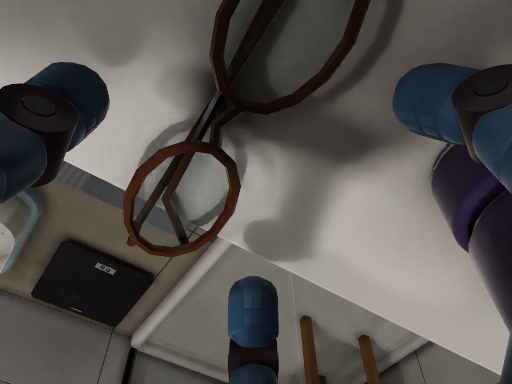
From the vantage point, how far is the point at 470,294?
0.684ft

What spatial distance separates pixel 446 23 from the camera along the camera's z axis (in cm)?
13.4

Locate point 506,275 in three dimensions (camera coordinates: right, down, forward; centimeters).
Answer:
(6.6, 2.2, 11.9)

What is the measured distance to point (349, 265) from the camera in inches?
7.73

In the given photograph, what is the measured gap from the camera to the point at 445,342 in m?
0.231

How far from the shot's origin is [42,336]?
1.445 m

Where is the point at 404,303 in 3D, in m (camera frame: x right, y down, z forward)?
(0.069, 0.052, 0.212)

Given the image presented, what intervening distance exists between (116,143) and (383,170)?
3.79 inches

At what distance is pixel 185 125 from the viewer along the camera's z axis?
0.506 ft

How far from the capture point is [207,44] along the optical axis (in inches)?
5.42

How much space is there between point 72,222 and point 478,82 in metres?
1.337

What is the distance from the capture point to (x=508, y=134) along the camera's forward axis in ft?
0.276

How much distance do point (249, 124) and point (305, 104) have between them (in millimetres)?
20

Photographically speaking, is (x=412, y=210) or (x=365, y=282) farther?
(x=365, y=282)

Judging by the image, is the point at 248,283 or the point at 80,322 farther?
the point at 80,322

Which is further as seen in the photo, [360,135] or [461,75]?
[360,135]

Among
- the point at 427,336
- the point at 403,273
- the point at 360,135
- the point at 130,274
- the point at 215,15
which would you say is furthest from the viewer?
the point at 130,274

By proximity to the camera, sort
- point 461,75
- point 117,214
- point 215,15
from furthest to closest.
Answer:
1. point 117,214
2. point 215,15
3. point 461,75

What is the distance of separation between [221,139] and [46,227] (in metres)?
1.316

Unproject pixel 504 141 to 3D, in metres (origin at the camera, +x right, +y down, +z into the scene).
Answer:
(0.046, -0.009, 0.085)

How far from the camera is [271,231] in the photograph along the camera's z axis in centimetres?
18.4

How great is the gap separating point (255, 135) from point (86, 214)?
4.023ft
